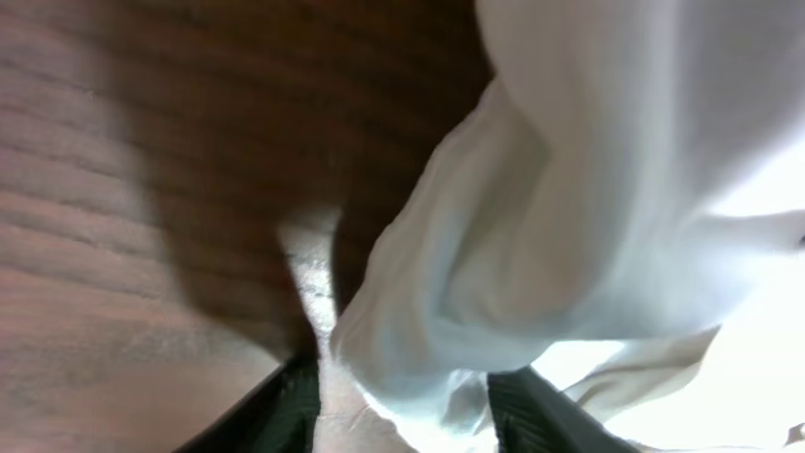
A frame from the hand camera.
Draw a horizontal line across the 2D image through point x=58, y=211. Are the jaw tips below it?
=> Yes.
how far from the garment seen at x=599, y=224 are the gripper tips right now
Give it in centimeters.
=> Estimated at 5.6 centimeters.
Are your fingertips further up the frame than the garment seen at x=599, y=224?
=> No.
